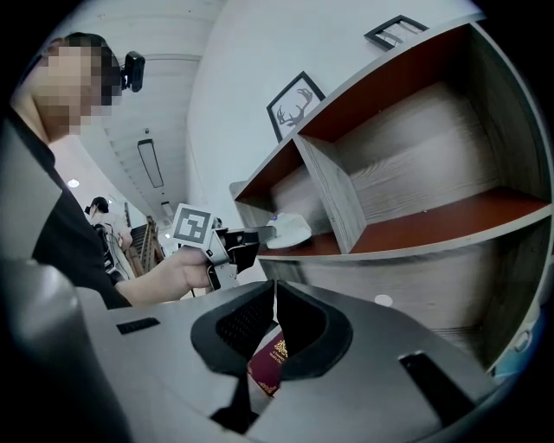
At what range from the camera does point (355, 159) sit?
0.241 metres

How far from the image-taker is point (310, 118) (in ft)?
0.517

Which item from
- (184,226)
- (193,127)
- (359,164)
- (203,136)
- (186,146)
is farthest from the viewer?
(186,146)

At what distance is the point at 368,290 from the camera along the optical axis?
0.297 metres

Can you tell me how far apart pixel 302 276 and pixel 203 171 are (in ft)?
3.951

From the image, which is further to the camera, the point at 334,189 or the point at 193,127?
the point at 193,127

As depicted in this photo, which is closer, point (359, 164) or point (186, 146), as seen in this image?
point (359, 164)

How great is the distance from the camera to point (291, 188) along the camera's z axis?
0.402 metres

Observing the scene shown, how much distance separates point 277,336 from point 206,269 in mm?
434

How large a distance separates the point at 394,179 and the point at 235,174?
63.9cm

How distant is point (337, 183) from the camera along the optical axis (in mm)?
215

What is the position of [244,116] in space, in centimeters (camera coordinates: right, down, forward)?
(-13.8, -42.5, 44.9)

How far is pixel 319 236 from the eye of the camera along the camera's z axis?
347mm

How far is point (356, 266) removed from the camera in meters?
0.310

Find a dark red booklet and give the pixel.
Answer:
[270, 368]

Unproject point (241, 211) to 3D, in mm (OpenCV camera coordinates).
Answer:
(-126, -26, 435)

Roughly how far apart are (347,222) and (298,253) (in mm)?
128

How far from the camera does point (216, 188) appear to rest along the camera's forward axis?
917mm
